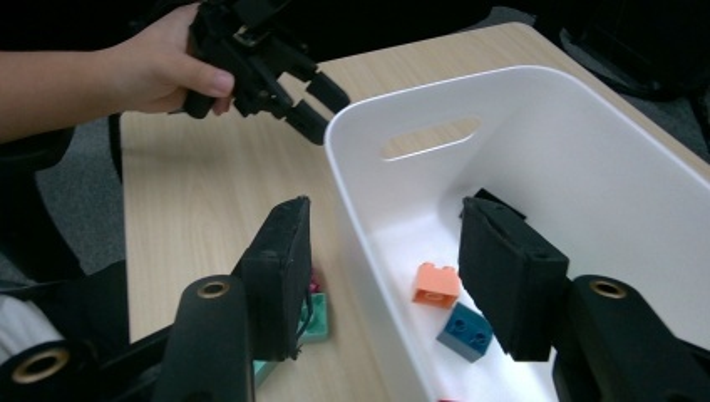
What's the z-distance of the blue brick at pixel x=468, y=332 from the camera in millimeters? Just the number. 258
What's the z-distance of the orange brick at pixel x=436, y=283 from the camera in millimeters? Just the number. 282
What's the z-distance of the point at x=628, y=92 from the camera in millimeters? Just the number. 1450
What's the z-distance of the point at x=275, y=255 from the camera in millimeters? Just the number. 71
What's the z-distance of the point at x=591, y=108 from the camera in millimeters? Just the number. 233
